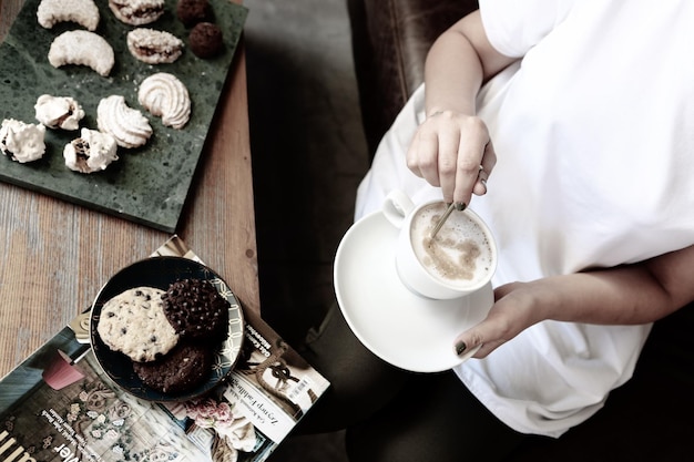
Question: What's the actual width across the dark ceramic plate at (162, 281)?
[a] 15.6 cm
[b] 25.1 cm
[c] 40.5 cm
[d] 9.6 cm
Answer: a

Question: Where along the depth axis is the chocolate-coated cookie at (177, 368), counting from the camera?
[a] 92.9 cm
[b] 174.1 cm
Answer: a

Question: How much length does the chocolate-coated cookie at (177, 368) have?
[a] 26.9 cm
[b] 51.0 cm
[c] 14.1 cm
[d] 7.4 cm
Answer: d

Question: To grasp the white coffee cup, what opening width is needed?
[a] 9.5 cm
[b] 6.6 cm
[c] 4.6 cm
Answer: a

Question: Before I do anything, I need to know how wide the cookie at (136, 325) is.
[a] 7.9 cm
[b] 5.5 cm
[c] 3.8 cm
[d] 11.3 cm
Answer: a

Question: What would you say the width of the white saucer is?
[a] 16.8 cm
[b] 24.8 cm
[c] 11.4 cm
[d] 7.7 cm
Answer: a

Question: what depth is the dark ceramic plate at (162, 281) at
[a] 97.0 cm
[b] 29.7 cm
[c] 53.6 cm
[d] 175.2 cm
Answer: a

